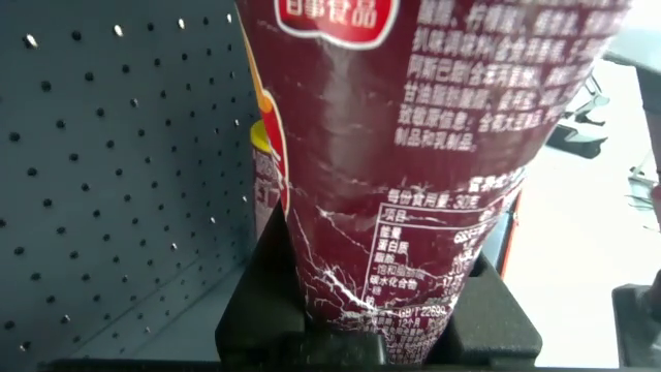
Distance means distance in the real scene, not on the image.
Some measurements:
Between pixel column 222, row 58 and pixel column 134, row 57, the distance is 87 millimetres.
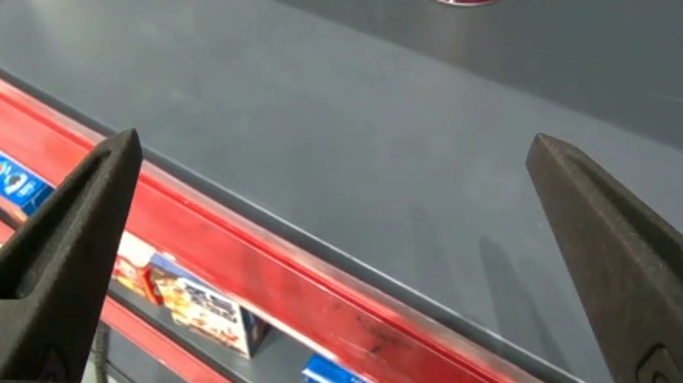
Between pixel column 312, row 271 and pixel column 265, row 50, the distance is 154 millimetres.
